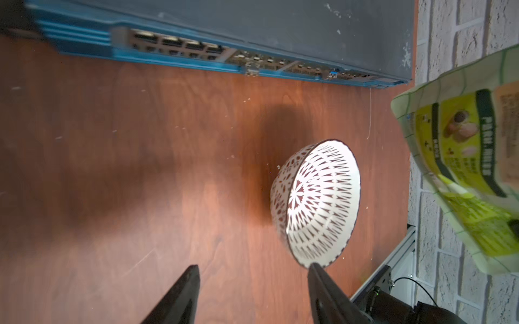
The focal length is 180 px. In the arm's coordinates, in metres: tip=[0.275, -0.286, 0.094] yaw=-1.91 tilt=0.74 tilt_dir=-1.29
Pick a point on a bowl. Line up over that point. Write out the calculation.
Bowl: pixel (317, 202)
Spot straight below the gripper: (202, 224)
Gap right in the picture ≈ 0.132 m
Gap up in the picture ≈ 0.003 m
Picture right, in the arm's axes = (cos(yaw), sin(yaw)) = (cos(-1.91), sin(-1.91)) = (-0.333, -0.943)
Picture up, in the arm's axes = (-sin(yaw), cos(yaw)) = (0.943, -0.333)
Move = gap right · picture right + gap up · picture up = 0.132 · (-0.333, -0.943) + 0.003 · (0.943, -0.333) = (-0.041, -0.125) m
Target = tip + move = (0.275, -0.286) + (-0.041, -0.125) = (0.234, -0.411) m
Length of the move = √((-0.041)² + (-0.125)²) = 0.132 m
Lined up before moving (within 0.02 m)? 0.132 ≥ 0.02, so no
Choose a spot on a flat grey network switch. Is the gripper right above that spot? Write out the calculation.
Flat grey network switch: pixel (196, 50)
Spot straight below the gripper: (202, 224)
Gap right in the picture ≈ -0.013 m
Gap up in the picture ≈ 0.120 m
Picture right, in the arm's axes = (cos(yaw), sin(yaw)) = (cos(-1.91), sin(-1.91)) = (-0.333, -0.943)
Picture up, in the arm's axes = (-sin(yaw), cos(yaw)) = (0.943, -0.333)
Move = gap right · picture right + gap up · picture up = -0.013 · (-0.333, -0.943) + 0.120 · (0.943, -0.333) = (0.117, -0.028) m
Target = tip + move = (0.275, -0.286) + (0.117, -0.028) = (0.392, -0.314) m
Length of the move = √(0.117² + (-0.028)²) = 0.120 m
Lined up (within 0.02 m)? 0.120 ≥ 0.02, so no
